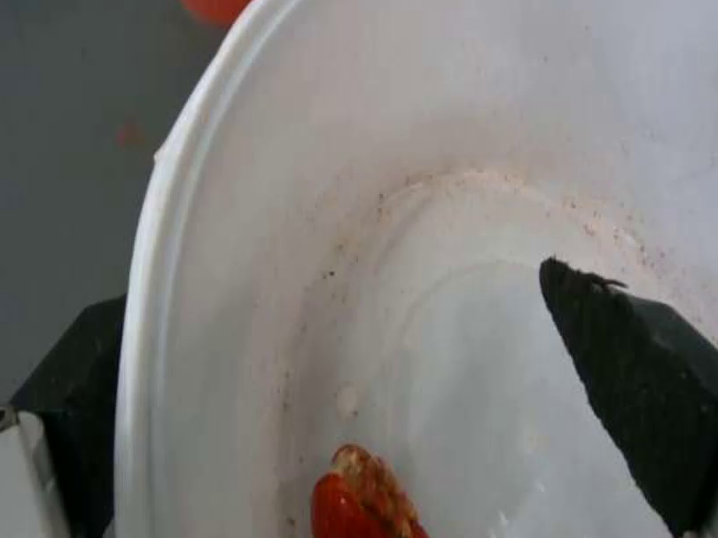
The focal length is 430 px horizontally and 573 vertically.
In this picture, how far from the camera is the red scrap at x=363, y=511? 11.6 centimeters.
i need the depth for the white bowl at x=443, y=174 18.5 centimeters.
So how far away from us is the point at x=129, y=138 in this picture? 19.1 centimeters.
Pick the farther one: the point at x=373, y=449 or the point at x=160, y=374. The point at x=373, y=449.
